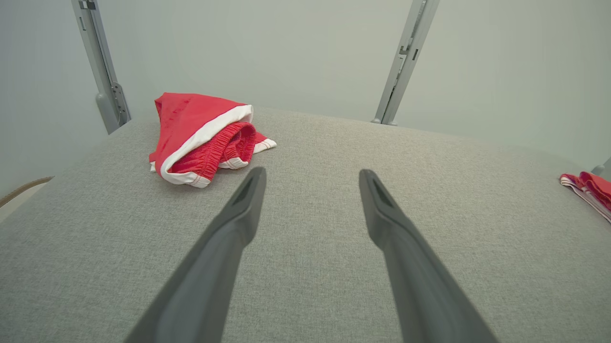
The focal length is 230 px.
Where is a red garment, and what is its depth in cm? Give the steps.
Location: (211, 139)
Endpoints: (160, 136), (269, 148)
Size in pixels = √((269 - 160)² + (148 - 136)²) = 110 px
Real size ≈ 15.1 cm
Distance from the camera = focal length · real size / size in pixels = 230 · 15.1 / 110 = 31.6 cm
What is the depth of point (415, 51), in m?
0.76
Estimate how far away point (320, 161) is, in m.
0.36
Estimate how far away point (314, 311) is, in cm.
20.4
